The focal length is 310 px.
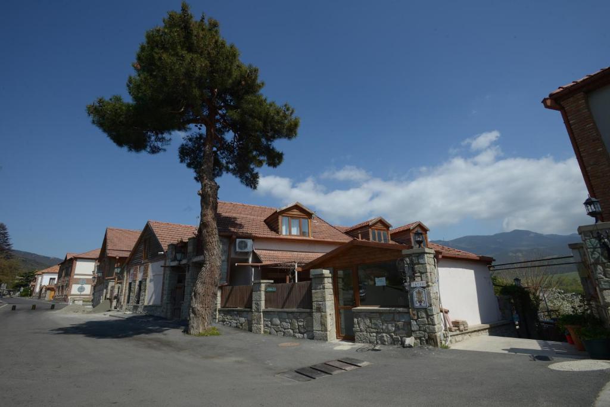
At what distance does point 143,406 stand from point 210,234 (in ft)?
32.0

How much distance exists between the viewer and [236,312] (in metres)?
15.8

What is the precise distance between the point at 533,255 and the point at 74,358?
60519 millimetres

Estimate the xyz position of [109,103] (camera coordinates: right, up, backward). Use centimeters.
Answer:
(-927, 471, -1478)

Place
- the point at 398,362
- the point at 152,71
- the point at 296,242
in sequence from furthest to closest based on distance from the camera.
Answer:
1. the point at 296,242
2. the point at 152,71
3. the point at 398,362

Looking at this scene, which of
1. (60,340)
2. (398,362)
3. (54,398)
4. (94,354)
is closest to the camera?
(54,398)

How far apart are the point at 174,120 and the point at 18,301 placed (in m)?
58.0

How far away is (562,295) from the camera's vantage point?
71.7 ft

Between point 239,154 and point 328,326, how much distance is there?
10854mm

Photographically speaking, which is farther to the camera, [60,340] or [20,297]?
[20,297]

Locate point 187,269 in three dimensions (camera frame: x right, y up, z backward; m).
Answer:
(-7.37, -4.13, -19.64)

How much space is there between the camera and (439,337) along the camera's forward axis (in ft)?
30.5

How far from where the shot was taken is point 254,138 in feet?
54.6

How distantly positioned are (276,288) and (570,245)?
1105 centimetres

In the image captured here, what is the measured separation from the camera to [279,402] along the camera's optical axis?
5445mm

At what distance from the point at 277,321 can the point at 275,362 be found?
15.2ft

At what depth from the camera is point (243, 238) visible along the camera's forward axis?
19.4 m

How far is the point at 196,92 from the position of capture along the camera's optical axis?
13.7 metres

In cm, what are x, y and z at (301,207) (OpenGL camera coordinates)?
(-23, -26, -2228)

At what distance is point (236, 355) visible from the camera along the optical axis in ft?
32.7

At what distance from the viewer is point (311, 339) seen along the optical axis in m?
12.0

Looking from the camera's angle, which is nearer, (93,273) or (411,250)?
(411,250)

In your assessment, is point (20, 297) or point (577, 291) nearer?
point (577, 291)
